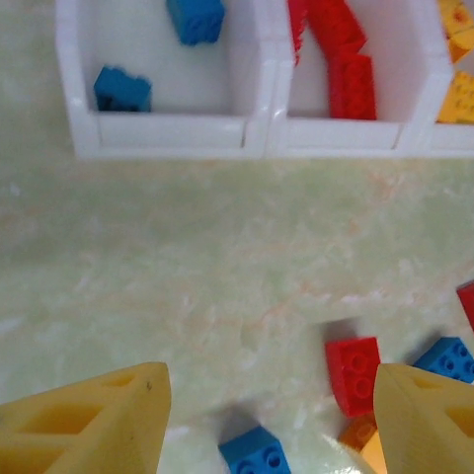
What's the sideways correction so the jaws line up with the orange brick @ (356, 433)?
0.058 metres right
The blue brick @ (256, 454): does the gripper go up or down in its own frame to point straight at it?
down
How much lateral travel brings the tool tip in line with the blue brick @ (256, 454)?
0.009 metres left
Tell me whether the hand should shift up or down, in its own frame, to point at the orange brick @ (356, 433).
down
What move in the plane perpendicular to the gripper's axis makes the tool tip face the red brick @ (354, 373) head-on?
0.055 metres right, then 0.136 metres down
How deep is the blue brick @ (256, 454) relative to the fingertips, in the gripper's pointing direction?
0.062 metres
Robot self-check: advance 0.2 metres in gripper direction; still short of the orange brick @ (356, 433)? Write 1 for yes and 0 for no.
0
